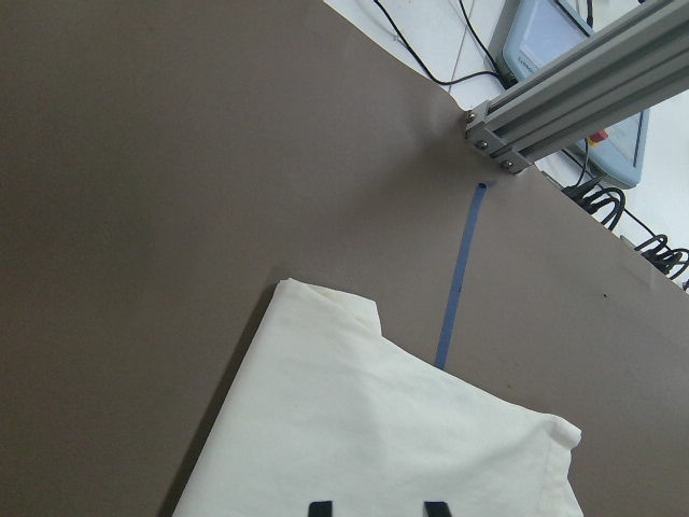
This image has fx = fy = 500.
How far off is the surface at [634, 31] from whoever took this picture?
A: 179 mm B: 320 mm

B

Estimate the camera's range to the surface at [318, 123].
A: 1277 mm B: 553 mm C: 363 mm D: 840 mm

C

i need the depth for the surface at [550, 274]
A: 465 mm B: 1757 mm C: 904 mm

A

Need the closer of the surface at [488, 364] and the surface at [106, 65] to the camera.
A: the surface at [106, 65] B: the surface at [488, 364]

A

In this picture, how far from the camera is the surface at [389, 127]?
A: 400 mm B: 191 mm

A

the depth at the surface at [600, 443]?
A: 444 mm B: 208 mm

A

